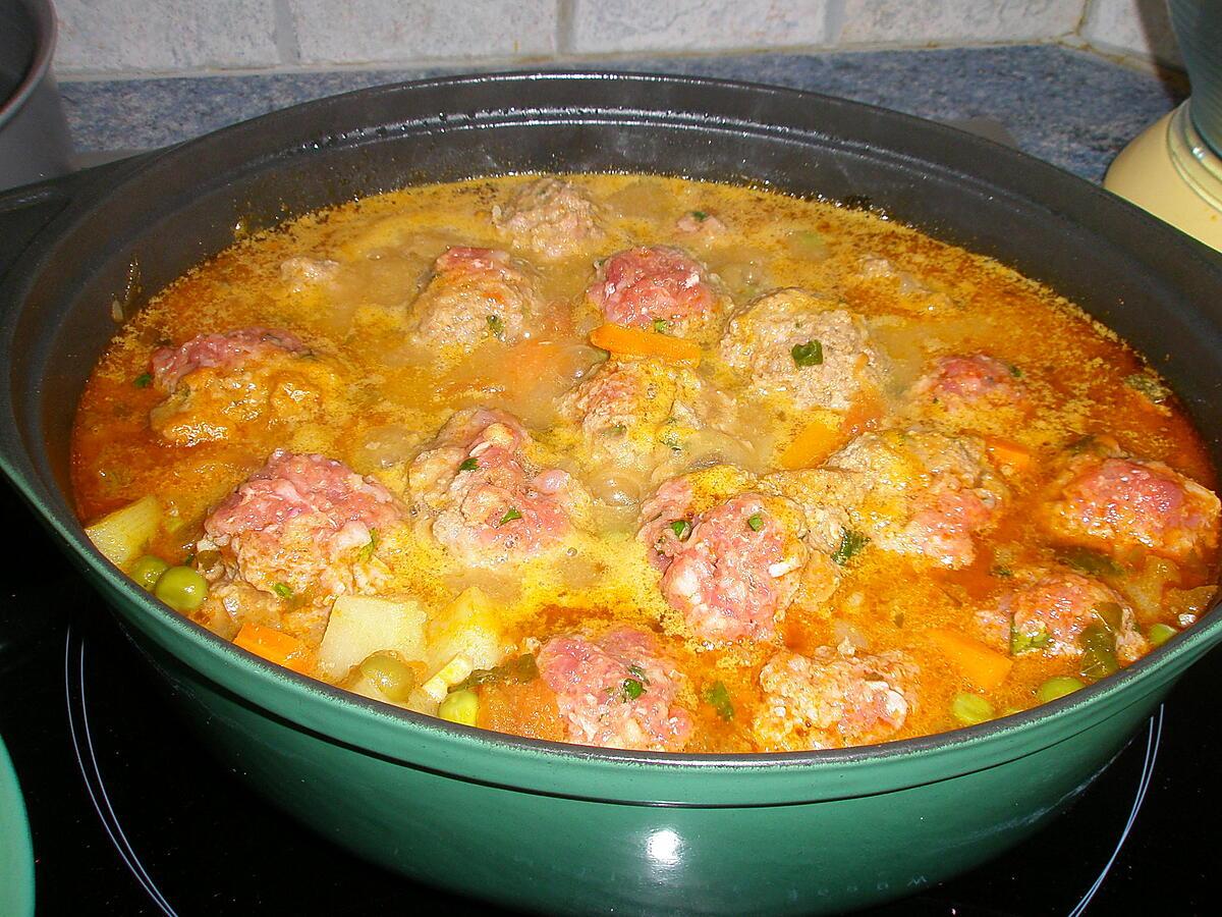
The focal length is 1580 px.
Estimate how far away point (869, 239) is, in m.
0.43
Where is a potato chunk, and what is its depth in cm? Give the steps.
Position in the image: (369, 632)
Opposite edges: (319, 647), (423, 617)
Apparent span = sqrt((423 - 319)**2 + (647 - 617)**2) = 108 px
Actual span ~ 2.2 cm
Depth = focal length * actual span / apparent span = 1580 * 2.2 / 108 = 32.2 cm
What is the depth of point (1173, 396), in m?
0.38
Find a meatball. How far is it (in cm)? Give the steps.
Position in the image: (303, 528)
Opposite edges: (206, 531), (403, 519)
Apparent span = sqrt((403 - 206)**2 + (531 - 519)**2) = 197 px
Actual span ~ 4.2 cm
Depth = focal length * actual span / apparent span = 1580 * 4.2 / 197 = 33.7 cm
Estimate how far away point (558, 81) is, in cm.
42.6
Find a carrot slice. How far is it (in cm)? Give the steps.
Position in the image: (644, 343)
Opposite edges: (591, 334), (699, 354)
Apparent span = sqrt((699 - 591)**2 + (354 - 334)**2) = 110 px
Actual span ~ 2.7 cm
Depth = focal length * actual span / apparent span = 1580 * 2.7 / 110 = 38.8 cm
